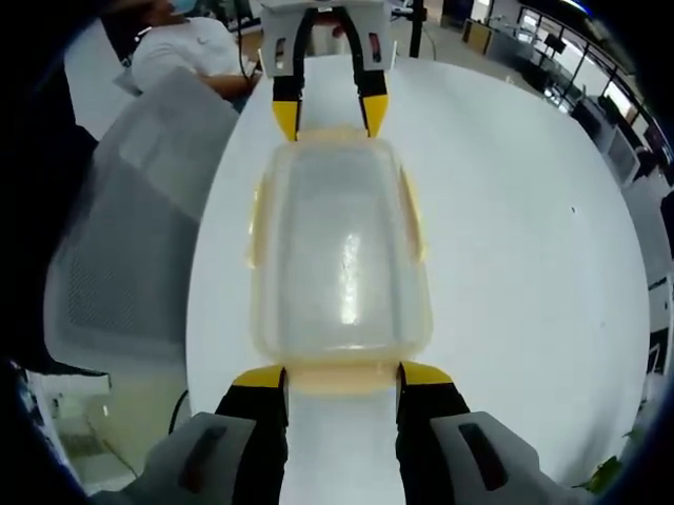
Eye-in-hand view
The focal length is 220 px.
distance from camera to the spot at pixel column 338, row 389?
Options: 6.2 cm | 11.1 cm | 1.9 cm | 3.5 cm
11.1 cm
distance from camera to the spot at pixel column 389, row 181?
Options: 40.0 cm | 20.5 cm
20.5 cm
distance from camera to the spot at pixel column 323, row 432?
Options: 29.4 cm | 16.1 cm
16.1 cm
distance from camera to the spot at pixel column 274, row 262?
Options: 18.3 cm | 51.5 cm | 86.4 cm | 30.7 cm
18.3 cm
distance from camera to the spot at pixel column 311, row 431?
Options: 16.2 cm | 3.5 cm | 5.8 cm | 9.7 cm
16.2 cm
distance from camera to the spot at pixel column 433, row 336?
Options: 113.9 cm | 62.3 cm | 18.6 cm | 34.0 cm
18.6 cm
